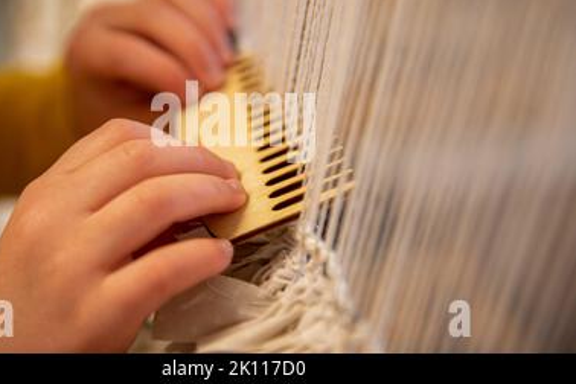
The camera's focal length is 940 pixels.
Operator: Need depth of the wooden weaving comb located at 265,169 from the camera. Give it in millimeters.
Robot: 423
